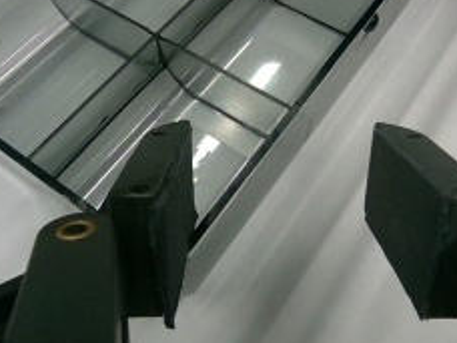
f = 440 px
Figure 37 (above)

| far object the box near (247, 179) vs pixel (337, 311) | Pixel (337, 311) |
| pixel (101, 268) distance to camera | 6.2 cm |
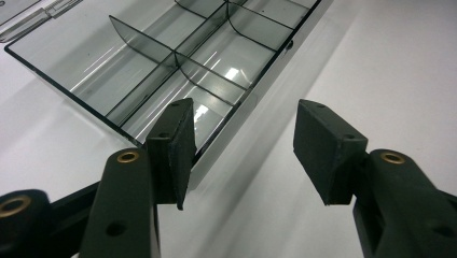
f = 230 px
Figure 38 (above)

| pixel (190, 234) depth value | 12.4 cm |
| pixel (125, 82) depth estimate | 16.8 cm |
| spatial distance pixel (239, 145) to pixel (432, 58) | 16.4 cm |
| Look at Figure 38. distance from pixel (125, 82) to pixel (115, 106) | 2.0 cm |
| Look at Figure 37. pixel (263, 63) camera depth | 17.3 cm |
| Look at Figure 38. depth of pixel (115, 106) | 15.9 cm |
